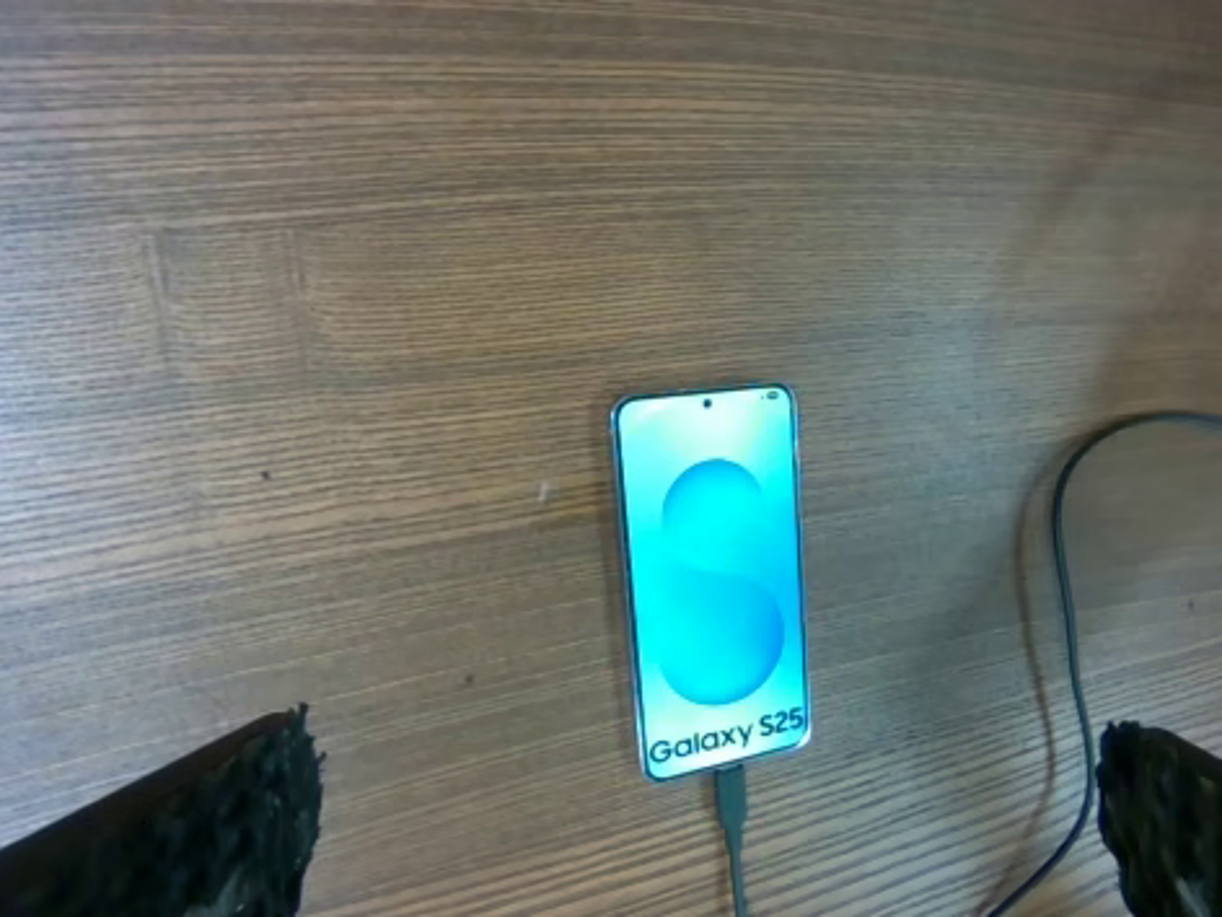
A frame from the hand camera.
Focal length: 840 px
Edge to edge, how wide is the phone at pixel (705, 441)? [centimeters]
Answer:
It's about 7cm across.
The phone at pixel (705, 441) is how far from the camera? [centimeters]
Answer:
It's roughly 30cm from the lens.
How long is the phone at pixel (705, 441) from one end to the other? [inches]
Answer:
6in or so.
